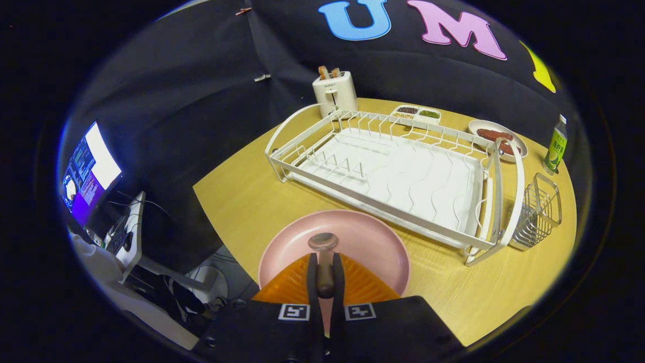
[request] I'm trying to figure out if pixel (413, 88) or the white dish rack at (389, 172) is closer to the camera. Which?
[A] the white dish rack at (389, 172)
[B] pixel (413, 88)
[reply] [A]
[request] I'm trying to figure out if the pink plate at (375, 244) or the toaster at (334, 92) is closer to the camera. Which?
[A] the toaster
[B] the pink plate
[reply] [B]
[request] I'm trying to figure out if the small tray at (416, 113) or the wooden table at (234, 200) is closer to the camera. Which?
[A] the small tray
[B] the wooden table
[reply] [B]
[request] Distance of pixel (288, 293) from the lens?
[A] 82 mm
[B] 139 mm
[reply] [A]
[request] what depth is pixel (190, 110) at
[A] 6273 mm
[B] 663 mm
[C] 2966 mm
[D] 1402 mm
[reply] [B]
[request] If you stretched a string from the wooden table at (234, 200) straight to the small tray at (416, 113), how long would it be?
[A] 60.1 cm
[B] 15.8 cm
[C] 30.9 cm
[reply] [A]
